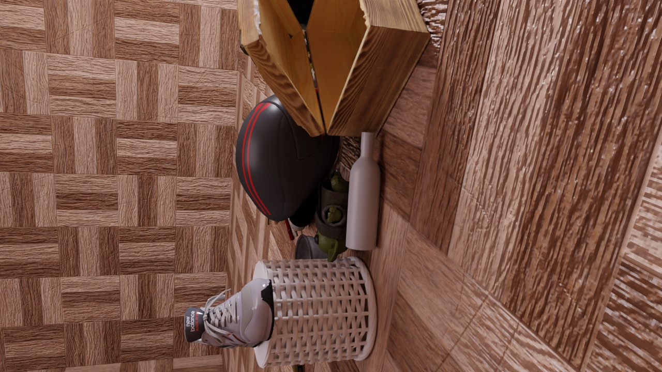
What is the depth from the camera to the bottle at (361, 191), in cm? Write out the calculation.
Opposite edges: (367, 132), (361, 250)
True size parallel to the image plane ≈ 20.0 cm
Size in pixels = √((367 − 361)² + (250 − 132)²) = 118 px
Focal length ≈ 470 px
Distance from the camera = focal length × true size ÷ size in pixels = 470 × 20.0 ÷ 118 = 79.7 cm
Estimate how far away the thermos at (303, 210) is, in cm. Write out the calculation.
Opposite edges: (318, 193), (290, 225)
True size parallel to the image plane ≈ 10.2 cm
Size in pixels = √((318 − 290)² + (225 − 193)²) = 43 px
Distance from the camera = focal length × true size ÷ size in pixels = 470 × 10.2 ÷ 43 = 111.5 cm
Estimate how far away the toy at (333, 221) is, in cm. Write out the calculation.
Opposite edges: (334, 169), (331, 261)
True size parallel to the image plane ≈ 17.1 cm
Size in pixels = √((334 − 331)² + (261 − 169)²) = 92 px
Distance from the camera = focal length × true size ÷ size in pixels = 470 × 17.1 ÷ 92 = 87.4 cm
